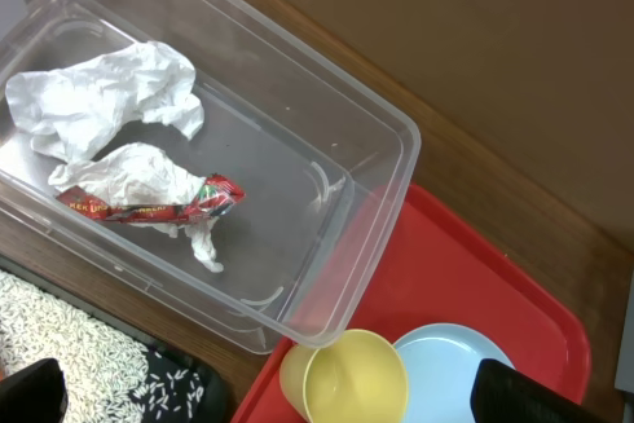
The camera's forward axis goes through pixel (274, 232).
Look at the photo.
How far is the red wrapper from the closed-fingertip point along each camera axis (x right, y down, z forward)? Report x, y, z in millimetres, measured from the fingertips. (-35, -62, 208)
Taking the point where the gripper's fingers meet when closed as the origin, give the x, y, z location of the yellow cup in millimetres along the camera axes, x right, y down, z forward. (57, 82, 229)
